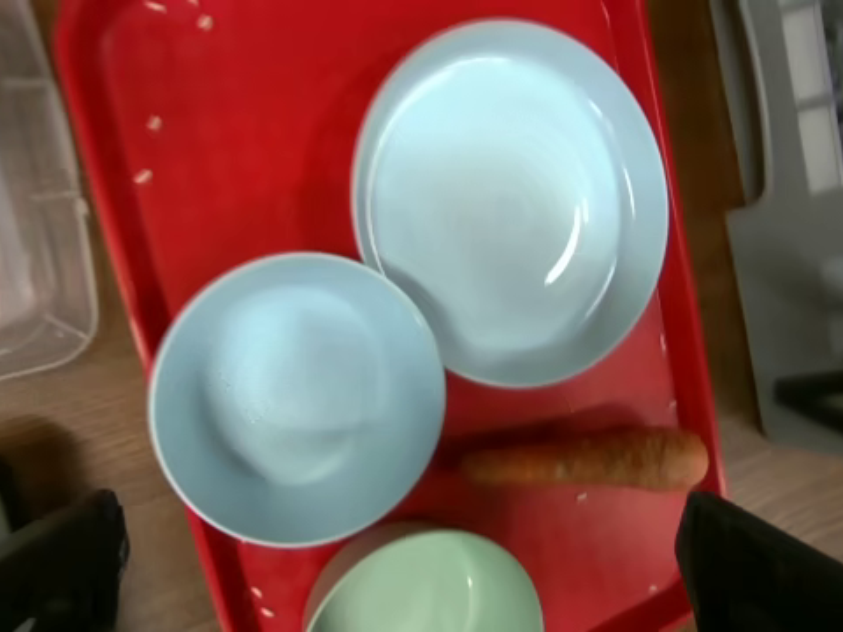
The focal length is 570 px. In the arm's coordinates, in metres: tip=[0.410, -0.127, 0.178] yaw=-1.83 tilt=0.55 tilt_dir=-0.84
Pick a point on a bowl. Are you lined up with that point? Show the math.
Bowl: pixel (297, 388)
Going straight down, the gripper lands at: (278, 385)
Error right in the picture ≈ 0.009 m
Error up in the picture ≈ -0.002 m
Picture right, in the arm's axes = (cos(yaw), sin(yaw)) = (cos(-1.83), sin(-1.83)) = (-0.256, -0.967)
Picture up, in the arm's axes = (-sin(yaw), cos(yaw)) = (0.967, -0.256)
Move = error right * picture right + error up * picture up = 0.009 * (-0.256, -0.967) + (-0.002) * (0.967, -0.256) = (-0.004, -0.008) m
Goal = tip + move = (0.410, -0.127) + (-0.004, -0.008) = (0.406, -0.135) m
Length of the move = sqrt((-0.004)^2 + (-0.008)^2) = 0.009 m
Lined up (within 0.02 m)? 0.009 < 0.02, so yes
